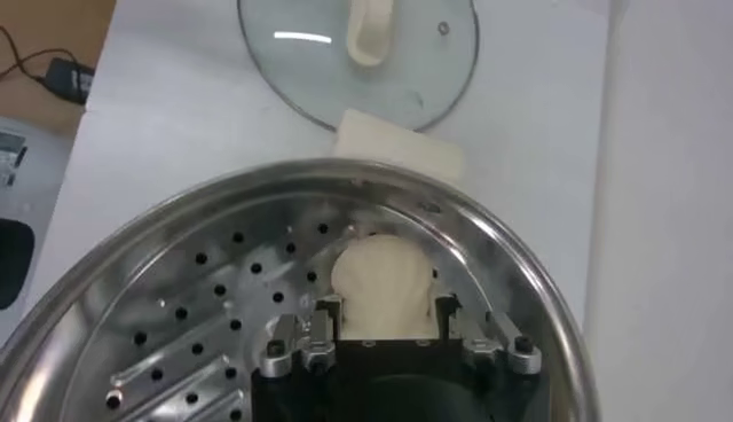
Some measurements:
Distance, the surface at 686,118 to the surface at 452,96 in cm? Number only. Answer: 27.5
How far apart are the surface at 472,30 and the surface at 675,147 in real space, point to point in cm? Number only. Answer: 28.2
Please tell me the depth of the surface at 664,217 as seen from the camera. Give it in cm. Number only. Answer: 44.2
how much further back is the surface at 39,174 compared to the surface at 452,96
Give it in cm. Number only. Answer: 31.1
Tell me the distance from the camera to the surface at 686,118. Give it in cm. Number only. Answer: 44.0
Estimate the distance between the camera and the surface at 416,61. Give it in cm. Number only. Answer: 45.3
depth of the surface at 472,30
Give it in cm. Number only. Answer: 47.4
Give me the depth of the surface at 675,147. Give it in cm. Number only. Answer: 44.7
